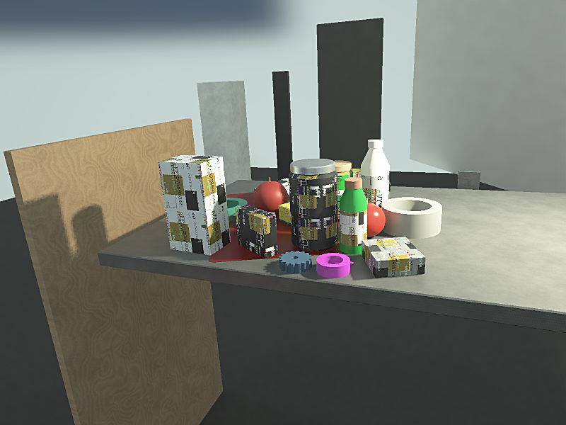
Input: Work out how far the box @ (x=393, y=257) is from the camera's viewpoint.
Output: 62.0 cm
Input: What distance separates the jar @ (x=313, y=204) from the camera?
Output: 69.3 cm
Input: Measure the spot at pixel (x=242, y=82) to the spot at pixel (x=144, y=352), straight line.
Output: 170.8 cm
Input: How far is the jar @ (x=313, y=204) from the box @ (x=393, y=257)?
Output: 16.0 cm
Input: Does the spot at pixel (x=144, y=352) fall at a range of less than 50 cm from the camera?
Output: nope
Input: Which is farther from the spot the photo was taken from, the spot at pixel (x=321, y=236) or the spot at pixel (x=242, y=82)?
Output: the spot at pixel (x=242, y=82)
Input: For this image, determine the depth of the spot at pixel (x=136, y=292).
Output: 111.5 cm
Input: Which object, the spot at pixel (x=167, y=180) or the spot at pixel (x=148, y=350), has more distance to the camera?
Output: the spot at pixel (x=148, y=350)
